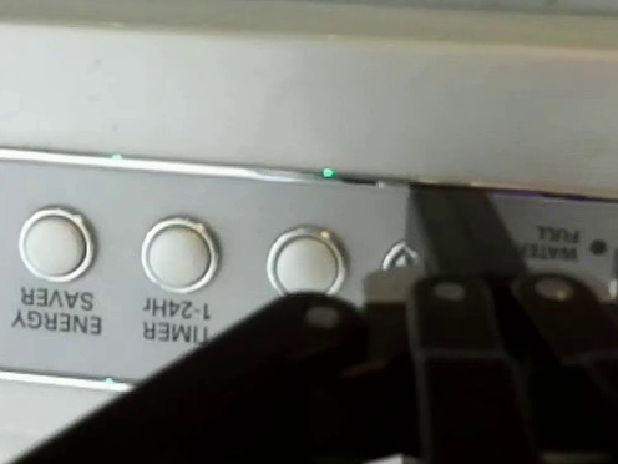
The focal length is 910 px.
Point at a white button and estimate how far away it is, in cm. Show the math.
Pixel: (177, 248)
Edge pixels: (142, 255), (217, 255)
Span in the image = 217 - 142 = 75 px
True span ≈ 1.5 cm
Depth = focal length * true span / span in the image = 910 * 1.5 / 75 = 18.2 cm
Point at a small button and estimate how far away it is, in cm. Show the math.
Pixel: (304, 255)
Edge pixels: (267, 260), (344, 260)
Span in the image = 344 - 267 = 77 px
True span ≈ 1.5 cm
Depth = focal length * true span / span in the image = 910 * 1.5 / 77 = 17.7 cm
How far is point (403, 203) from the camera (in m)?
0.177
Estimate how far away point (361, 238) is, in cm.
17.9
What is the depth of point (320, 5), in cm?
18.4
